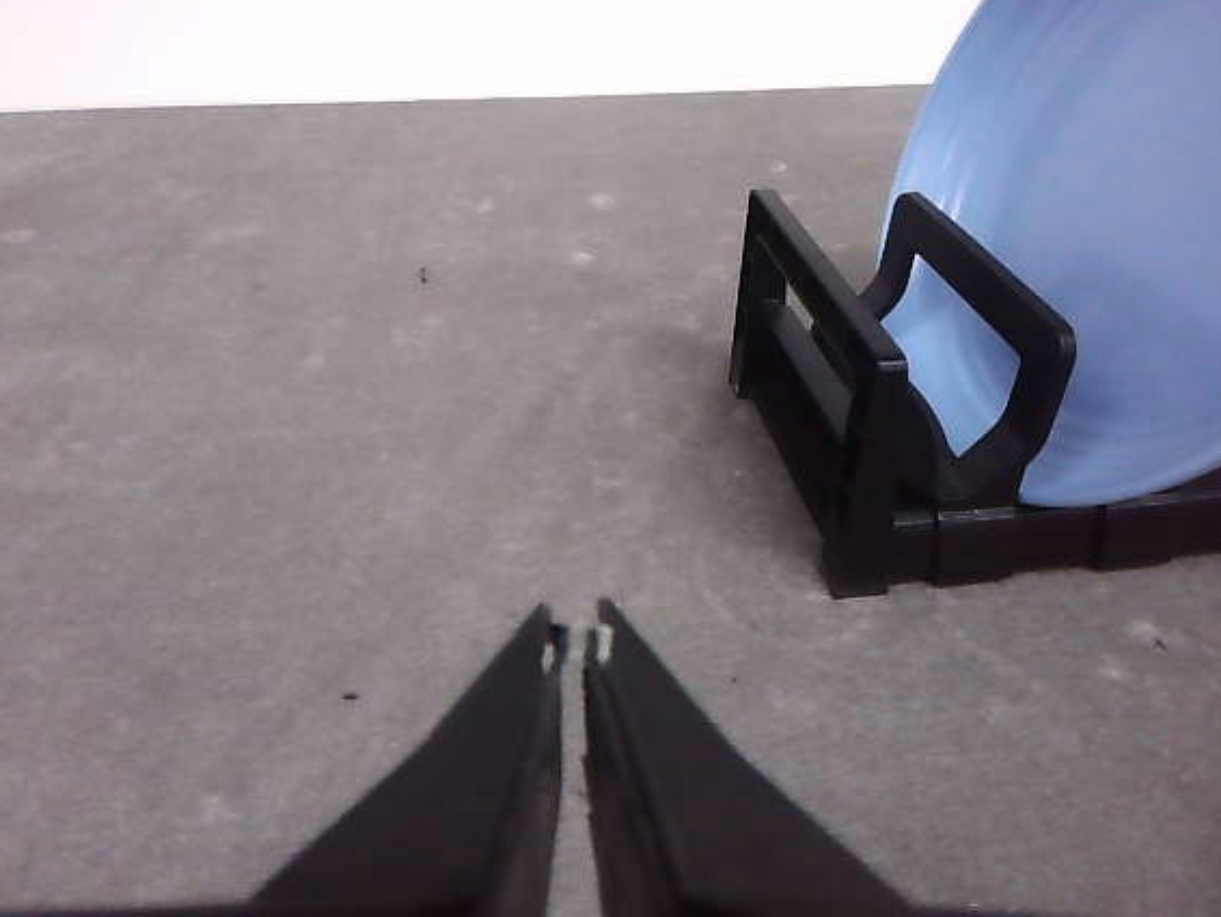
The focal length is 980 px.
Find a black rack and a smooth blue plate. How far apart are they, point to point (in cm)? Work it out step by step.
Black rack: at (907, 512), depth ≈ 28.1 cm
Smooth blue plate: at (1075, 128), depth ≈ 32.8 cm
Gap in the image plane ≈ 14.2 cm
Depth gap = 32.8 - 28.1 = 4.7 cm
Straight-line distance = sqrt(gap in the image plane^2 + depth gap^2) = sqrt(14.2^2 + 4.7^2) = 15.0 cm
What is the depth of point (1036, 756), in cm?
23.8
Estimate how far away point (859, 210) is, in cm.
52.2
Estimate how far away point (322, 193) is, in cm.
55.2
